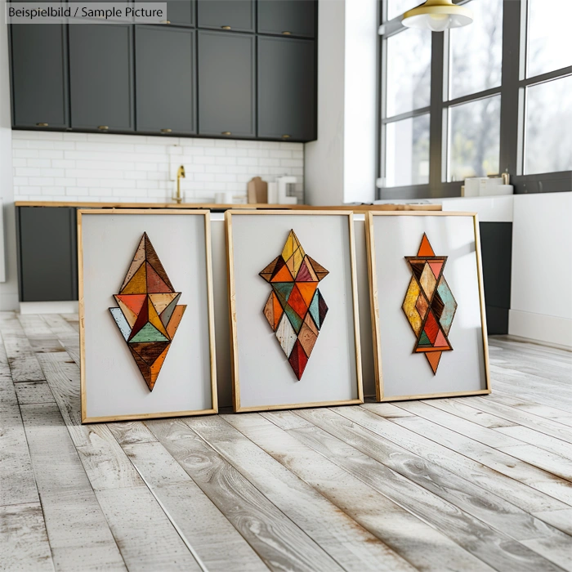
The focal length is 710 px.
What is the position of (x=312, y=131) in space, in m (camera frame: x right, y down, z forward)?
(0.25, -1.46, 6.77)

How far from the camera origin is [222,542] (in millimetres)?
1572

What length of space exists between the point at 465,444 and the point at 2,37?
5.27 meters

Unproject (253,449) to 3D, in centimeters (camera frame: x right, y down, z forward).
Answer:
(-10, 52, 226)

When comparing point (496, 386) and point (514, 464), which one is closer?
point (514, 464)

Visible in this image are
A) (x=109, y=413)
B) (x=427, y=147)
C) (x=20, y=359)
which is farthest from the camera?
(x=427, y=147)

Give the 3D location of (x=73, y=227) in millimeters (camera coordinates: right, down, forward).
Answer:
(-1734, -478, 5844)

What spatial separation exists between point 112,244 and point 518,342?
9.14 ft

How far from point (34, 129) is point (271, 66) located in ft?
7.16

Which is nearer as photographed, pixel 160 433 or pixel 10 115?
pixel 160 433

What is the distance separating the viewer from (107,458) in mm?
2164

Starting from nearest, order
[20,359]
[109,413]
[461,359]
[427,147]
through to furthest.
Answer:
[109,413], [461,359], [20,359], [427,147]

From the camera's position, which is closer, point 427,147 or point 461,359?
point 461,359

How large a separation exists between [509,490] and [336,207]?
3662 millimetres

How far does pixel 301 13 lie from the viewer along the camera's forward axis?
262 inches

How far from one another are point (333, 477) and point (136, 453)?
633 mm

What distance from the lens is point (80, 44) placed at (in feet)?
19.6

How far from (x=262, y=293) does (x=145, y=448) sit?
2.55 ft

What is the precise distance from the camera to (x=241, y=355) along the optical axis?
2725 millimetres

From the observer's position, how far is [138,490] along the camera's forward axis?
189 cm

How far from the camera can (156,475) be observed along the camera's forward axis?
202cm

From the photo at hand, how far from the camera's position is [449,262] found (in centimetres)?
304

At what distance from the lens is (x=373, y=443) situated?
2330 millimetres
